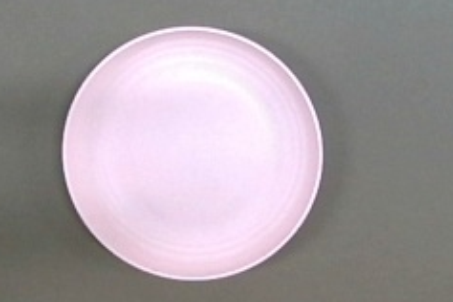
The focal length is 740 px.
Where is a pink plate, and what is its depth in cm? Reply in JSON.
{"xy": [194, 151], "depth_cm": 57.5}
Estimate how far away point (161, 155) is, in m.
0.576
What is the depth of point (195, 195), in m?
0.581
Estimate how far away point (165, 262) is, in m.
0.583
